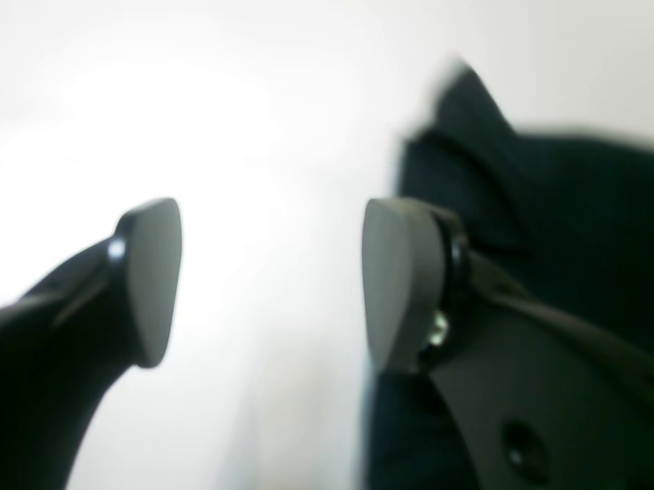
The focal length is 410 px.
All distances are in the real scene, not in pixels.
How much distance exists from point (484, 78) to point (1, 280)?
28.3 centimetres

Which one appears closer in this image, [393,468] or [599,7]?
[393,468]

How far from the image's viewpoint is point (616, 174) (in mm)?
254

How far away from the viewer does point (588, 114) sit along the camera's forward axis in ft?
0.854

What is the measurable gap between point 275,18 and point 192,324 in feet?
0.598

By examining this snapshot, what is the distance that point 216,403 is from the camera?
180 millimetres

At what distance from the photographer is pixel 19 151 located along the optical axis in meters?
0.190

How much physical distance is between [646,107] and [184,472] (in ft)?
1.077

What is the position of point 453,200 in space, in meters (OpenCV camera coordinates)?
(0.067, -0.024, 0.231)

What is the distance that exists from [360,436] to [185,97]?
0.638 feet

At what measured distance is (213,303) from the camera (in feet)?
0.626

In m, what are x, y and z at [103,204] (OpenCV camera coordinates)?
(-0.113, -0.020, 0.192)

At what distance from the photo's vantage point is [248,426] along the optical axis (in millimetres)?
181

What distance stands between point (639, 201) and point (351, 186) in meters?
0.168

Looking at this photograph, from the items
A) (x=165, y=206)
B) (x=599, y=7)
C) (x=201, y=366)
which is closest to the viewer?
(x=165, y=206)

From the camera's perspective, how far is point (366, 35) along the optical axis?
0.806ft

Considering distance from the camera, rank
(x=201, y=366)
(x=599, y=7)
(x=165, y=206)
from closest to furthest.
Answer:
(x=165, y=206), (x=201, y=366), (x=599, y=7)

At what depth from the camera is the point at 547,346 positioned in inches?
2.57

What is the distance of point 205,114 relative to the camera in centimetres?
21.4

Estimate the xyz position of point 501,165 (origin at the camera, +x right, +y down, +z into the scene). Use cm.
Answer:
(9.6, -4.4, 24.3)

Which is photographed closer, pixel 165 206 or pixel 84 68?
pixel 165 206

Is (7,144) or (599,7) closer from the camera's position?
(7,144)

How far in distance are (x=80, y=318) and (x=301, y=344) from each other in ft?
0.444
